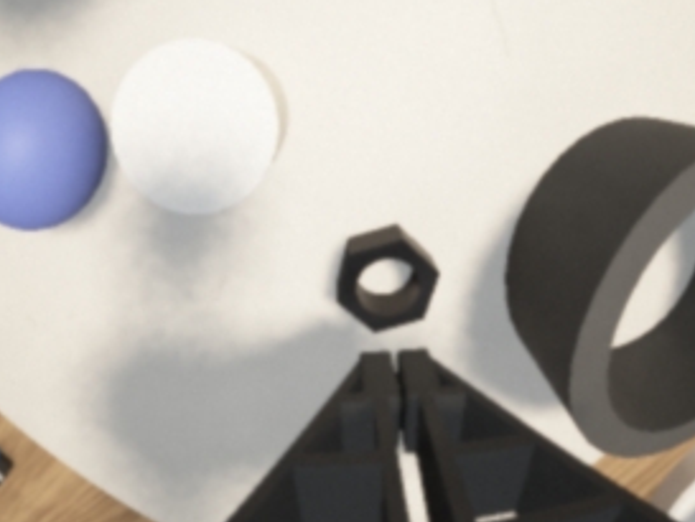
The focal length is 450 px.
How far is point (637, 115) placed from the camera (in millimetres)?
118

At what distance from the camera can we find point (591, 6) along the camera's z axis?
105mm

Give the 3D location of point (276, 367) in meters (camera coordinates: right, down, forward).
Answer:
(-0.024, 0.036, 0.148)

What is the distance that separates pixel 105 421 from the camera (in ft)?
0.52

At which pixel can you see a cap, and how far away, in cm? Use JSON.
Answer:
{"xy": [199, 126], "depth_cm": 9.1}

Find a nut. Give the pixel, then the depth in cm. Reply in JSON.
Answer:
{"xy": [393, 301], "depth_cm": 13.3}

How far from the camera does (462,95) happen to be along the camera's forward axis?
116 millimetres

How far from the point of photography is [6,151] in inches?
3.04

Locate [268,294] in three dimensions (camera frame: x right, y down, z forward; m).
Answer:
(-0.024, 0.010, 0.137)

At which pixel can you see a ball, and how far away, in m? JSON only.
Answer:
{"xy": [31, 148], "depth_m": 0.080}

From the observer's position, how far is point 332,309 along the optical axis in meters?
0.14

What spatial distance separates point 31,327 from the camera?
14.2 cm

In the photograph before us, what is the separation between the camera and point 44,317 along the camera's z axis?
140mm
